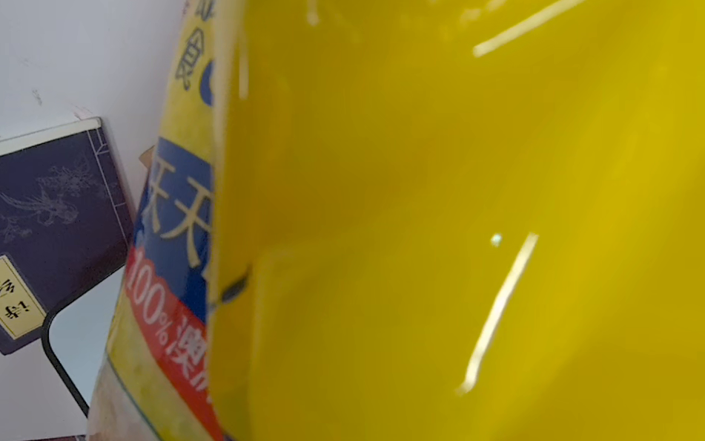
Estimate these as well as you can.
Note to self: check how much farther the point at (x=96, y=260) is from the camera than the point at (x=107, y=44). ~97mm.
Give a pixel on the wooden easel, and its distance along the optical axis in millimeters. Not in view.
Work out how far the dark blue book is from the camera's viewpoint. ~328mm.
